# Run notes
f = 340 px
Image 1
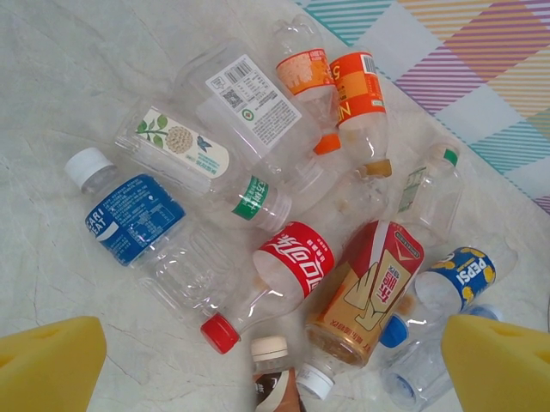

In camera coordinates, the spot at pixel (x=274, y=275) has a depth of 28.6 cm.
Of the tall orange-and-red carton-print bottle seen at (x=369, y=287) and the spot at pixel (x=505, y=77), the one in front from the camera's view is the tall orange-and-red carton-print bottle seen at (x=369, y=287).
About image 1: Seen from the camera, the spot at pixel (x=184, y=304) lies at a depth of 24.8 cm.
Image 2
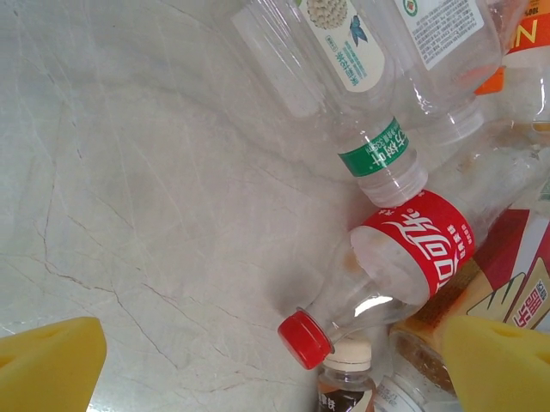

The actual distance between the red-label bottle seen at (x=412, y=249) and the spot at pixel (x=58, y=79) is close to 20.9 cm.
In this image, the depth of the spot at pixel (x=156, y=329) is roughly 19.3 cm.
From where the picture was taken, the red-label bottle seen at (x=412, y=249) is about 18.9 cm away.
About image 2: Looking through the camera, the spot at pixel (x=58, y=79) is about 17.0 cm away.
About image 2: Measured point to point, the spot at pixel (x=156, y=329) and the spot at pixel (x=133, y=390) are 3.6 cm apart.
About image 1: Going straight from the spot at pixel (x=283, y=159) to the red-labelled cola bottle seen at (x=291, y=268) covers 10.5 cm.
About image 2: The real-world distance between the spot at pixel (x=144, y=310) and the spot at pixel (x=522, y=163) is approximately 32.1 cm.
